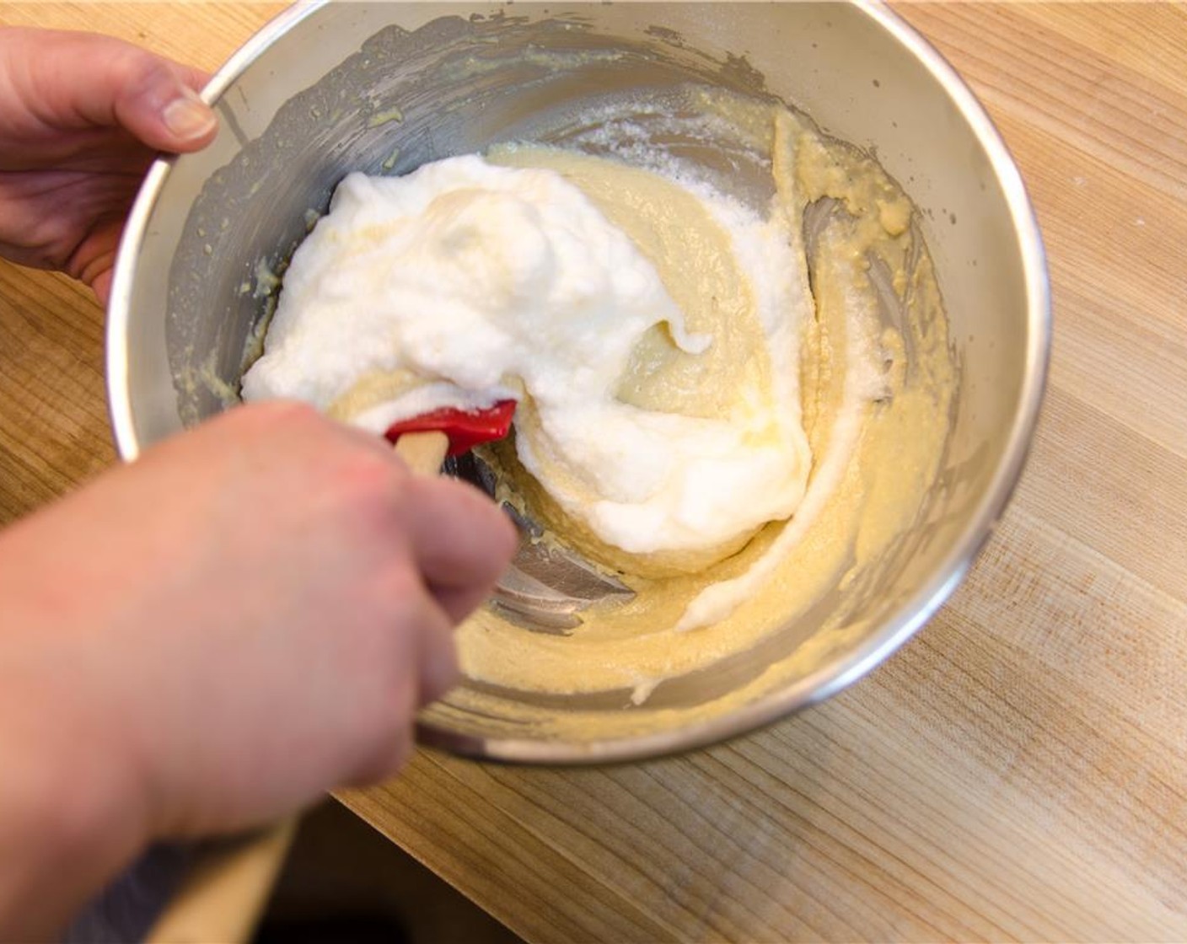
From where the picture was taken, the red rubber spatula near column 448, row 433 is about 48 cm away.
